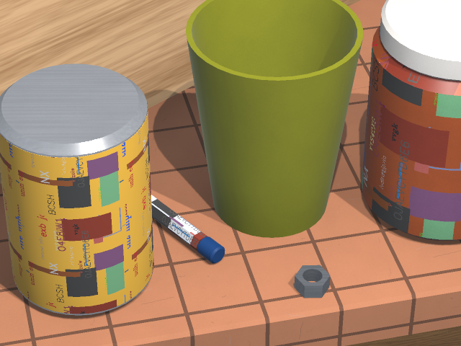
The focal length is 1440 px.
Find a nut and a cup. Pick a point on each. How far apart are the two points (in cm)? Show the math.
Nut: at (312, 275), depth ≈ 75.5 cm
Cup: at (272, 117), depth ≈ 72.1 cm
Difference across the image ≈ 8.4 cm
Depth difference = 75.5 − 72.1 = 3.4 cm
Distance = √(difference across the image² + depth difference²) = √(8.4² + 3.4²) = 9.1 cm
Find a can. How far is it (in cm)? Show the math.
Location: (77, 188)
Opposite edges: (70, 64), (81, 315)
Size in the image = √((81 − 70)² + (315 − 64)²) = 251 px
Physical size ≈ 12.6 cm
Depth = focal length × physical size ÷ size in the image = 1440 × 12.6 ÷ 251 = 72.3 cm
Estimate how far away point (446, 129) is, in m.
0.730
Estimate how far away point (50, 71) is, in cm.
71.5
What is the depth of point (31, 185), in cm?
68.4
